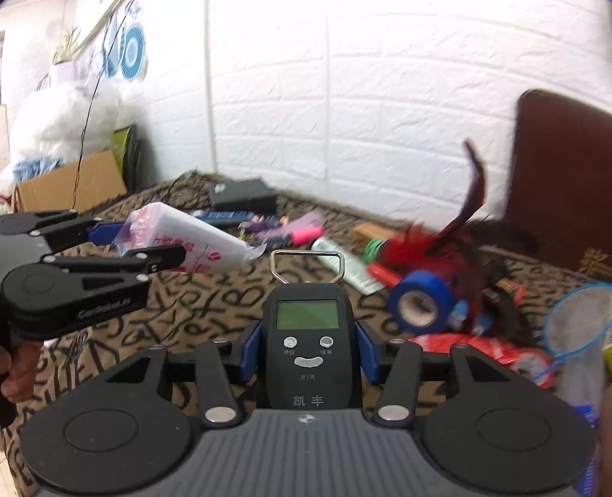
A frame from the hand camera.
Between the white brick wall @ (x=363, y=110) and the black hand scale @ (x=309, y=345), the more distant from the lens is the white brick wall.
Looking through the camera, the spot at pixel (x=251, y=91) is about 49.6 cm away.
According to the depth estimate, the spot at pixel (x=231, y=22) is 44.1 cm from the camera.
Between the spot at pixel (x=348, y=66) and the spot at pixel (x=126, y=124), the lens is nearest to the spot at pixel (x=348, y=66).
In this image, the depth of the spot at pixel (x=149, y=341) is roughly 21.0 cm.
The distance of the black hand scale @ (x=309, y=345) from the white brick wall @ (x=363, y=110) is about 39.6 cm.
